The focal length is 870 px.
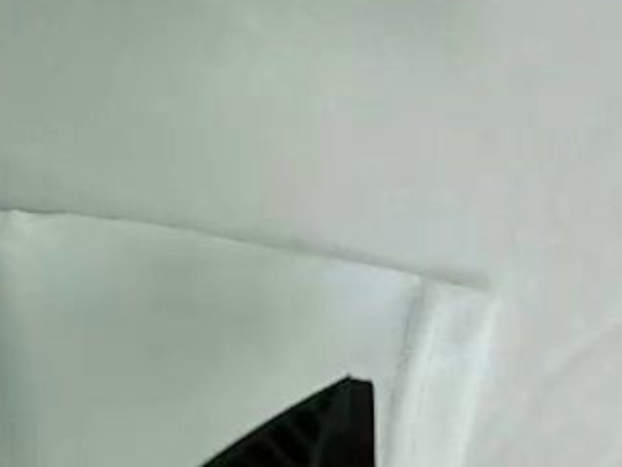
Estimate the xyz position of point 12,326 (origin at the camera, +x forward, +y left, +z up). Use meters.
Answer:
(0.186, 0.060, -0.019)

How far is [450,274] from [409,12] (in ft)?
0.18

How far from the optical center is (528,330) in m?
0.19

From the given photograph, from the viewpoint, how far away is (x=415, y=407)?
198 millimetres

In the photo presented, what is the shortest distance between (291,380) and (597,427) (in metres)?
0.07

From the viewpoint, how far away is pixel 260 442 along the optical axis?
0.12 m

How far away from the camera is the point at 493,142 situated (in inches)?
7.24

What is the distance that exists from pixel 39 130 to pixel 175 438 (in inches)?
2.85

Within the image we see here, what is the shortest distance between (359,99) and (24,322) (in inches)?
3.25

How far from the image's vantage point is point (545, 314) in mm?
191

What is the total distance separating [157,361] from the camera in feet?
0.64

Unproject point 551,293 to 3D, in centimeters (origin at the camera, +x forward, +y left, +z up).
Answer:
(19.0, -5.3, -1.3)

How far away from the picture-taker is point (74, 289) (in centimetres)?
19.1

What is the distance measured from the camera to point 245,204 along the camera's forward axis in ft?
0.64

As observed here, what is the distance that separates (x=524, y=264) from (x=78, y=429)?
102 mm

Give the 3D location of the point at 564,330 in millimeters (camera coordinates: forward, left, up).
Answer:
(192, -57, -22)

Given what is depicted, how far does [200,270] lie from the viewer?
0.641 ft

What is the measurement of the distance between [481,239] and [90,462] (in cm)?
9.7
